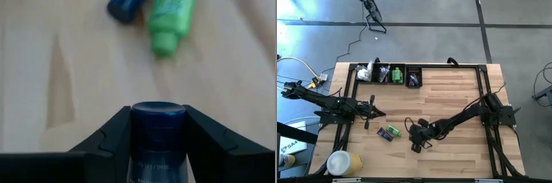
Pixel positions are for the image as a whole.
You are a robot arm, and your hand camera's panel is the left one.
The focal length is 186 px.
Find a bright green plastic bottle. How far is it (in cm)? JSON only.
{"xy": [173, 12], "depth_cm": 16.2}
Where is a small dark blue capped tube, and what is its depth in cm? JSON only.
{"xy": [158, 127], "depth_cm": 8.6}
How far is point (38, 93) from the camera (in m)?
0.192
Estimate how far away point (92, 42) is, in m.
0.199
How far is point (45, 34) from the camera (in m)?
0.217
